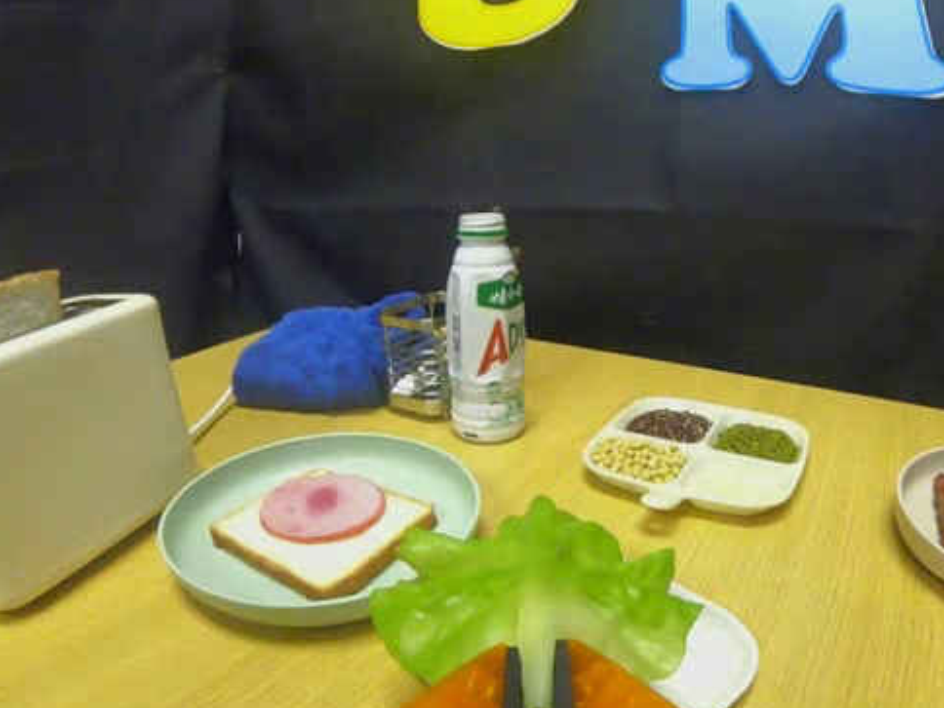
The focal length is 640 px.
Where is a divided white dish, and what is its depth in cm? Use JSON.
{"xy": [710, 482], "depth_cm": 43.2}
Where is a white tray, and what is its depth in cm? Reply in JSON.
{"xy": [716, 666], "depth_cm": 27.2}
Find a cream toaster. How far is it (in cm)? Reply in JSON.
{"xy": [34, 451], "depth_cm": 28.2}
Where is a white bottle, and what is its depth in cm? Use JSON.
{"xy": [486, 338], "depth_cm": 48.8}
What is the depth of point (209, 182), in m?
1.04
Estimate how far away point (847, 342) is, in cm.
70.8
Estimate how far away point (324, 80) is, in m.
0.89
